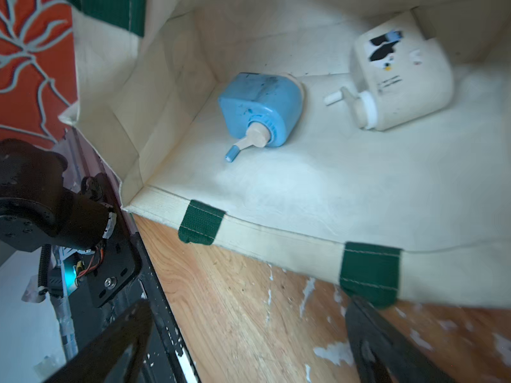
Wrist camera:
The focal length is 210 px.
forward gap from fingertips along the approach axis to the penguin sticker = 16.6 centimetres
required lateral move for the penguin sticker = right
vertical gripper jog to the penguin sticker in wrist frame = up: 10.8 centimetres
